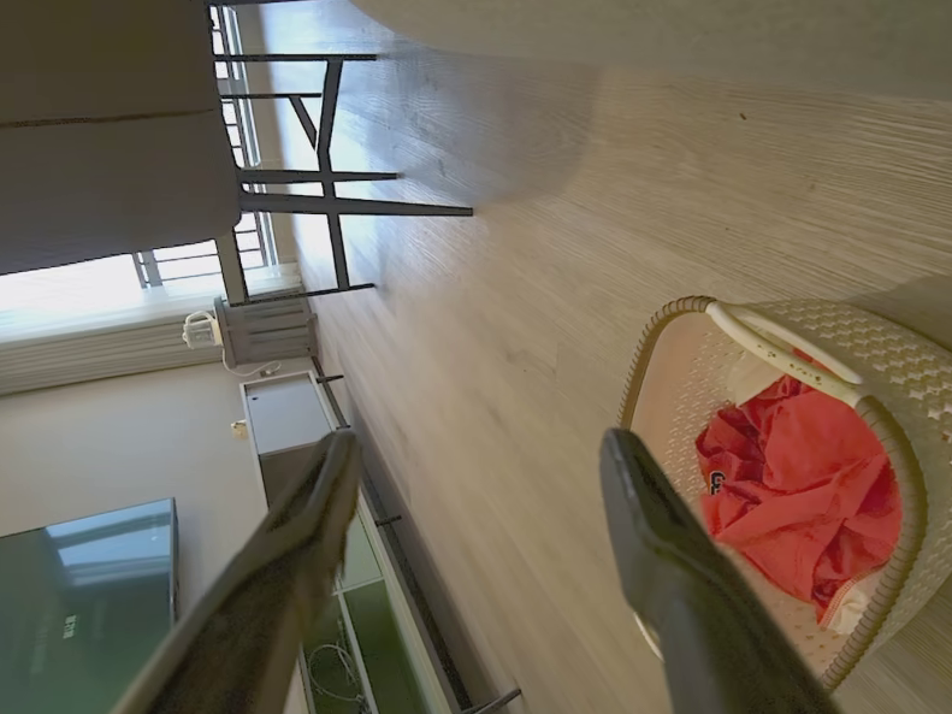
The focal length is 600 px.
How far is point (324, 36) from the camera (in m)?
2.001
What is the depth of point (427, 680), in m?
1.696
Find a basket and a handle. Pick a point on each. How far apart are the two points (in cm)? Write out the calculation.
Basket: at (939, 415), depth ≈ 32.6 cm
Handle: at (838, 383), depth ≈ 31.7 cm
Gap across the image ≈ 6.7 cm
Depth gap = 32.6 - 31.7 = 0.9 cm
Total distance = √(gap across the image² + depth gap²) = √(6.7² + 0.9²) = 6.8 cm
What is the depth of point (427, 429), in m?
1.773
